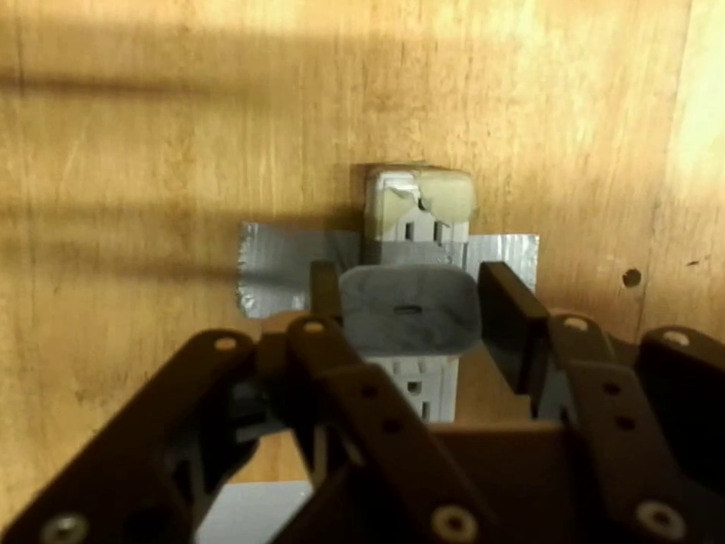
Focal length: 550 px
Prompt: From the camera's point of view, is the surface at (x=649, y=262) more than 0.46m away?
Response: No.

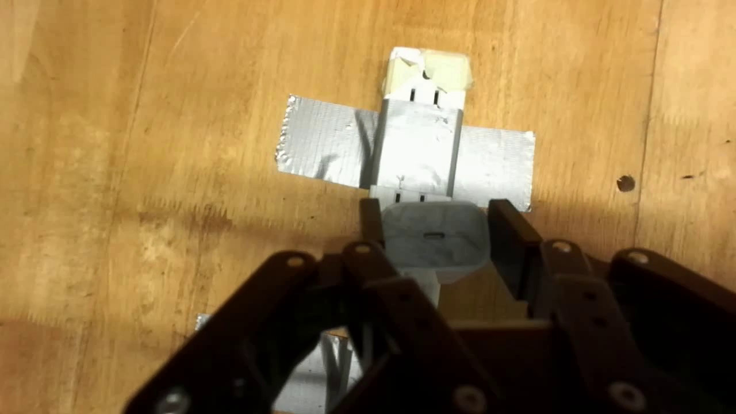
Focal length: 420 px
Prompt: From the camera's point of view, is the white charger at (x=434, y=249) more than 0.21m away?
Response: No.

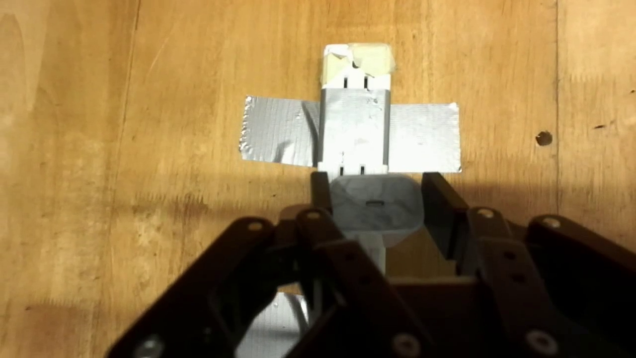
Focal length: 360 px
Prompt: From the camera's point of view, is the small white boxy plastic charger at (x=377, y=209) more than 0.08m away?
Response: Yes.

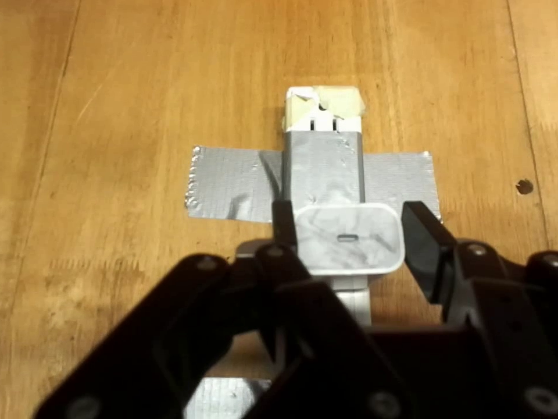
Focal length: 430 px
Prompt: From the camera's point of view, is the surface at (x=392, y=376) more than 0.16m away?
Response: No.

